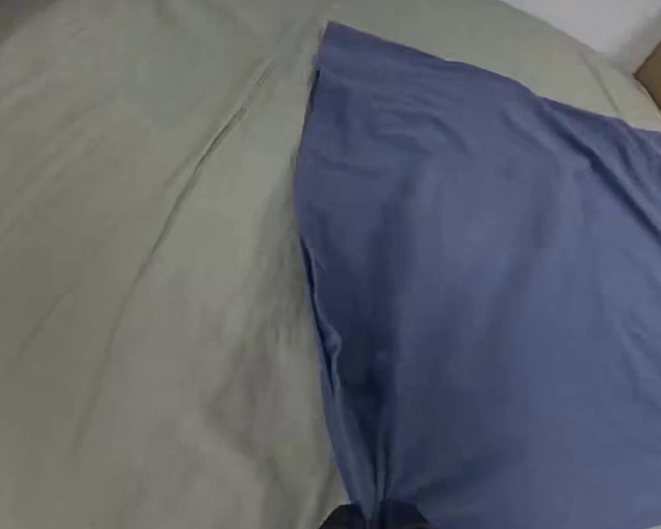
How far from the camera would you say the spot at (249, 201) is?
Roughly 25.1 centimetres
Tell me whether the spot at (338, 56) is closer to the camera than the spot at (261, 348). (Y/N)
N
In terms of distance to the camera, which is greater: the spot at (218, 414) or the spot at (489, 337)?
The spot at (489, 337)
Guess how far the spot at (228, 384) is from the lens.
Roughly 18.5 centimetres
What's the depth to the spot at (196, 476)?
Roughly 15.8 centimetres
